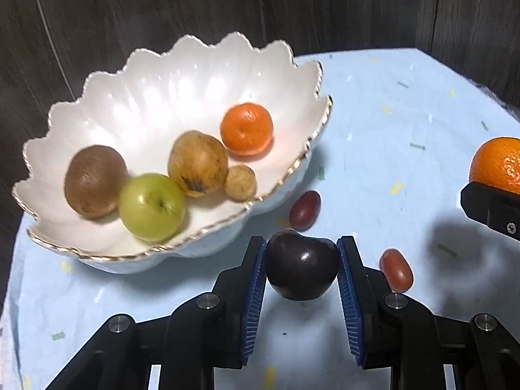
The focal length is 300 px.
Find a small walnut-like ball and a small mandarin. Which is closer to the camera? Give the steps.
Small walnut-like ball: at (240, 182), depth: about 21.1 cm
Small mandarin: at (247, 129), depth: about 23.6 cm
Depths: 21.1 < 23.6
Closer to the camera: small walnut-like ball
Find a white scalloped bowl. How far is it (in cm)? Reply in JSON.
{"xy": [148, 100], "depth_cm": 30.9}
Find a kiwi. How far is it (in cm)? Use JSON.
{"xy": [95, 181], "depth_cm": 18.8}
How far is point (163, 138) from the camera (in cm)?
29.5
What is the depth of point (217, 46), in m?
0.32
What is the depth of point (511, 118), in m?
0.28
